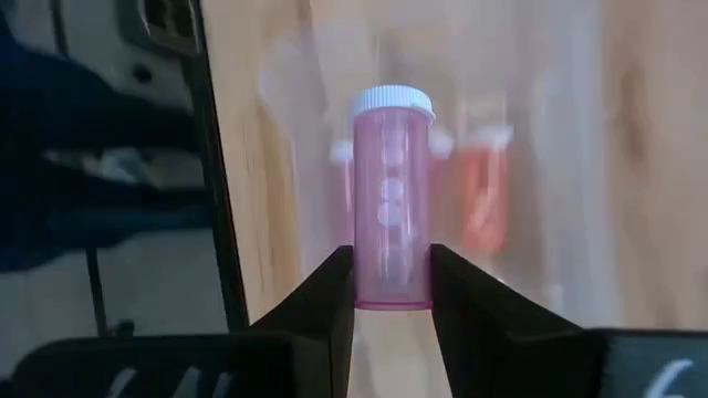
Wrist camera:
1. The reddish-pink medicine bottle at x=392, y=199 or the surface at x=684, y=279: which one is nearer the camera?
the reddish-pink medicine bottle at x=392, y=199
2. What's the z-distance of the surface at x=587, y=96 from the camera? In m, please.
0.191 m
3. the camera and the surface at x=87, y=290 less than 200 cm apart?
yes
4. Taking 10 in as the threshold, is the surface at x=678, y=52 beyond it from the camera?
no
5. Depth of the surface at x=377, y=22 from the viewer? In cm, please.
23.2 cm
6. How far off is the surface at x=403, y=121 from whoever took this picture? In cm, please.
10.0 cm
